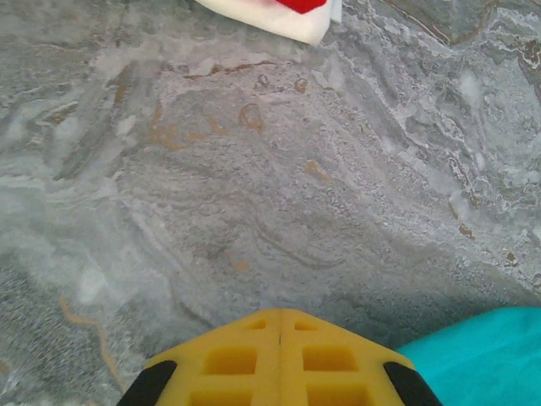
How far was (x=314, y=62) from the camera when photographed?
0.605 ft

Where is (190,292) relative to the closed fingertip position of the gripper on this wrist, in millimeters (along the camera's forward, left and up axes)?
(62, 40, -6)

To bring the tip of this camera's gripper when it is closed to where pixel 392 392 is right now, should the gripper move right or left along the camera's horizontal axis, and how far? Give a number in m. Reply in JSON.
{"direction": "right", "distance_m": 0.018}

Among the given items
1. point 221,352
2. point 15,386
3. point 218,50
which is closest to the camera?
point 221,352

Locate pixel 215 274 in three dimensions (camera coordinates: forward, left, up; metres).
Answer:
(0.158, 0.028, -0.034)

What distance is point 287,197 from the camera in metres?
0.171

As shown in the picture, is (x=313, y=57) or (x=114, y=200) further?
(x=313, y=57)

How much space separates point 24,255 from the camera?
14.2cm

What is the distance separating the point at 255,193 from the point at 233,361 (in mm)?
103

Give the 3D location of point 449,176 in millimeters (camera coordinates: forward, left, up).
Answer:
(193, -102, 16)

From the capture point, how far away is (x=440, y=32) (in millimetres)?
206

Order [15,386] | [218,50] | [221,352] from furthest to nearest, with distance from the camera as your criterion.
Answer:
[218,50] > [15,386] > [221,352]

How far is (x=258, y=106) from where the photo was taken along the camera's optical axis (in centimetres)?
17.4

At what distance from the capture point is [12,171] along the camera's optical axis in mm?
145

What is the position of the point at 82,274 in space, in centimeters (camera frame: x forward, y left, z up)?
(14.6, 8.5, -3.1)

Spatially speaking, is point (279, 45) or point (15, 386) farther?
point (279, 45)

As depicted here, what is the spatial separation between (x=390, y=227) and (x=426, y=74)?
0.098m

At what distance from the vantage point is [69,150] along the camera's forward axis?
0.151 m

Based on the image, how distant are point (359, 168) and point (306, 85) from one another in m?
0.054

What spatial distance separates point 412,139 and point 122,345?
184 millimetres

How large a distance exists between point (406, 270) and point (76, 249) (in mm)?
164

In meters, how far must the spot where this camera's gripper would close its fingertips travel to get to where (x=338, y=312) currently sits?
0.084

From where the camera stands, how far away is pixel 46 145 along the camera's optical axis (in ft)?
0.490

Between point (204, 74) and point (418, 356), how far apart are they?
17.7 cm

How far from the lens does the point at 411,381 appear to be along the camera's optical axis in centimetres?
5.7

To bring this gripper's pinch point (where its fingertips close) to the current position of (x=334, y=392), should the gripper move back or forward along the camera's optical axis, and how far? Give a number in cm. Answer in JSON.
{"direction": "back", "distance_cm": 3.5}

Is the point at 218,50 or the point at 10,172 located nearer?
the point at 10,172
